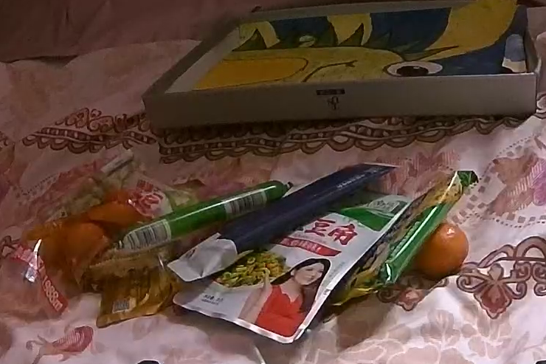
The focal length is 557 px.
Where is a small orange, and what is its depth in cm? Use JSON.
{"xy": [446, 249], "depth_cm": 32.5}
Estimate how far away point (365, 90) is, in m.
0.432
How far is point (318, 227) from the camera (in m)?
0.364
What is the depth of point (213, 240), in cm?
35.4
